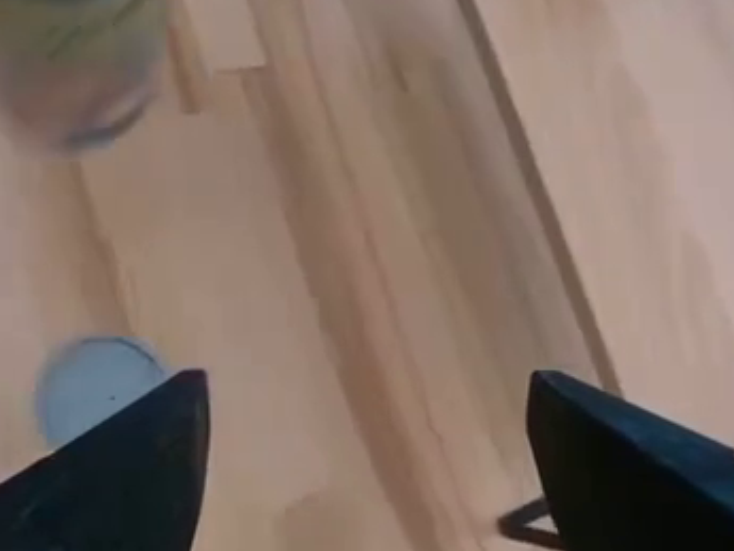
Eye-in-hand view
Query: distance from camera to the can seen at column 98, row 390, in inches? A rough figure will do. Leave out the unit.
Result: 13
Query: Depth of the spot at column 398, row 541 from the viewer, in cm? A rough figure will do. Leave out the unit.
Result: 42
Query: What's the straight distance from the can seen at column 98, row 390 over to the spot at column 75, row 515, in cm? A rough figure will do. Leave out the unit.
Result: 29
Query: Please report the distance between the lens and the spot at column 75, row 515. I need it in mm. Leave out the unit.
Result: 60
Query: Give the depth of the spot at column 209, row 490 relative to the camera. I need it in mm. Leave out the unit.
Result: 383
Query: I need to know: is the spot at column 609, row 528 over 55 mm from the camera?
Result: Yep
